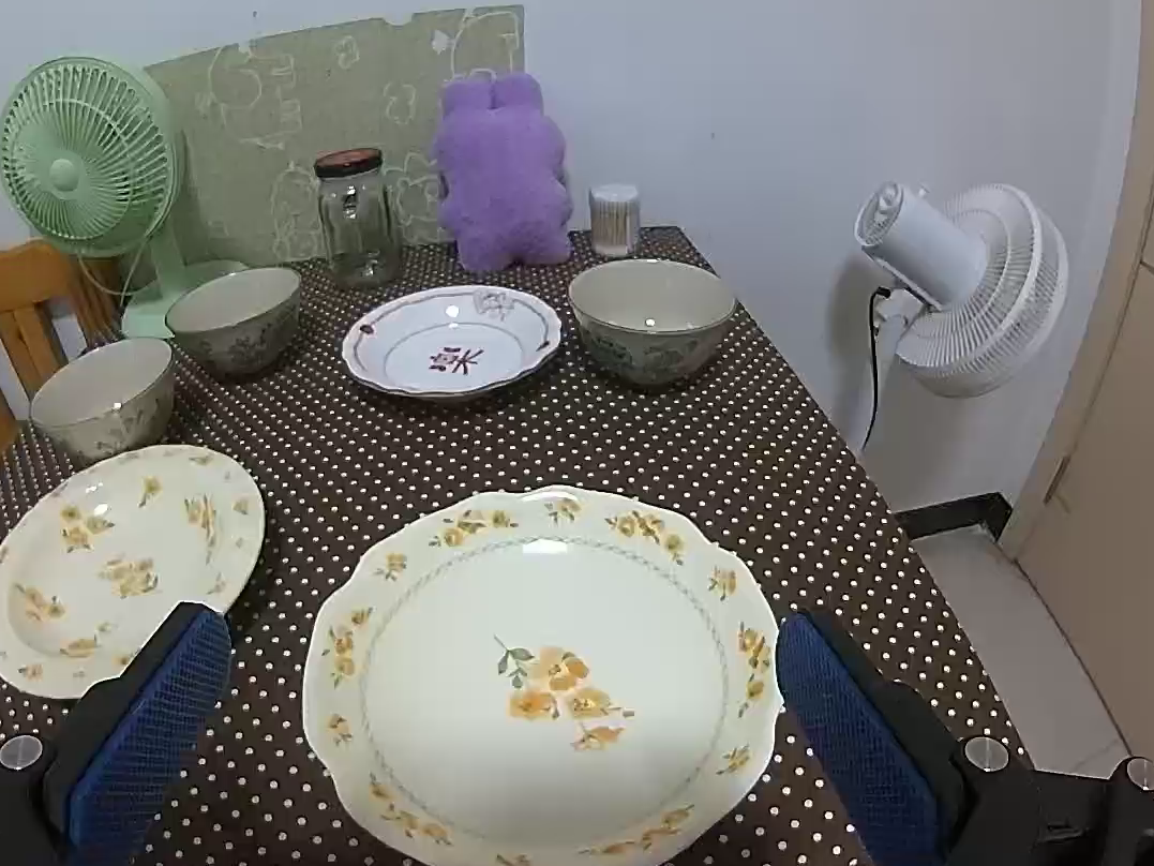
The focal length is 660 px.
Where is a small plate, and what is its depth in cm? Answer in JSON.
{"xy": [449, 342], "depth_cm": 55.8}
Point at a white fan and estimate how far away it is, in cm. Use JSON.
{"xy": [978, 265], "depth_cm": 60.9}
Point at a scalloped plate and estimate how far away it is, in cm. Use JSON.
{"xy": [538, 686], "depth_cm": 29.0}
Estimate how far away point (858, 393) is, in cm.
96.7
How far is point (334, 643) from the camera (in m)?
0.29
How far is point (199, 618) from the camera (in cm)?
10.0
